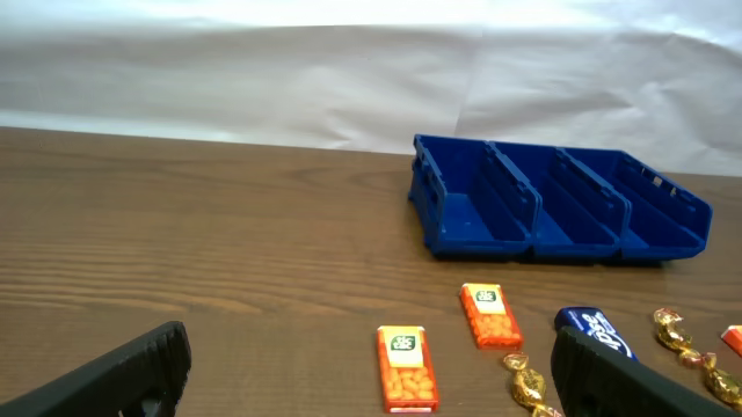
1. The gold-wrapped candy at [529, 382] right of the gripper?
Yes
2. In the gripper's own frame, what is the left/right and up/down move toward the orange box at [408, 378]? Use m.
You'd move 0.03 meters right and 0.15 meters down.
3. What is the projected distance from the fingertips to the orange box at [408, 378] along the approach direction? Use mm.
Approximately 117 millimeters.
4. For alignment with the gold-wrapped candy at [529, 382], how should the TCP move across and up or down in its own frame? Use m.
Shift 0.12 meters right and 0.17 meters down.
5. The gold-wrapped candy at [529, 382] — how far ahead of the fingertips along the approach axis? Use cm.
About 13 centimeters along the axis.
